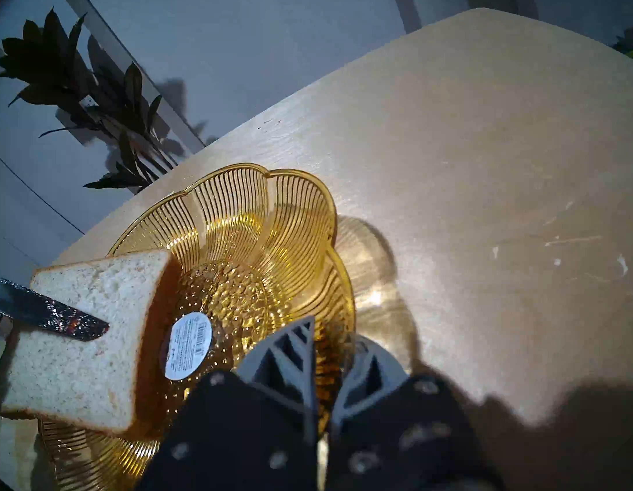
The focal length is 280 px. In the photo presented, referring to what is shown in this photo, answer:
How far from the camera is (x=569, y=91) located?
0.160m

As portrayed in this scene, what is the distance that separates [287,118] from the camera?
35.1cm

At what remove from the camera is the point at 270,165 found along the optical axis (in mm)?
292

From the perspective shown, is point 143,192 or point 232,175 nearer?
point 232,175

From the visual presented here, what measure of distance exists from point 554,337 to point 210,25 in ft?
5.841

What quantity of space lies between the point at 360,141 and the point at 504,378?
20.3 centimetres

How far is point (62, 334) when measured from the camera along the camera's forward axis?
15.4 cm

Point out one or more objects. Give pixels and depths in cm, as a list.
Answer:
- bread (77, 346): 14.4 cm
- amber dish (303, 216): 15.7 cm
- knife (49, 317): 16.0 cm

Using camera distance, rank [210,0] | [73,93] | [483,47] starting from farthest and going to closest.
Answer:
1. [210,0]
2. [73,93]
3. [483,47]

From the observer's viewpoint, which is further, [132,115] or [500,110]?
[132,115]

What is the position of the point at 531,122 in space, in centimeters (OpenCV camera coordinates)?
(14.0, -8.0, 16.1)

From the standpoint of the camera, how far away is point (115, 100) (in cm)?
122.3

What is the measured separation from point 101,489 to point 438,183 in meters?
0.250

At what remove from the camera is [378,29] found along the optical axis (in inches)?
48.47

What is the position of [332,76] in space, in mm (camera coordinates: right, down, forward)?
(22, -236, 377)

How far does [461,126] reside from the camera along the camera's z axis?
19.0 centimetres

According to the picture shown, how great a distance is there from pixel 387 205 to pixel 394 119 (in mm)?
105

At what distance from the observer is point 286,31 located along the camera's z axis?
1345mm
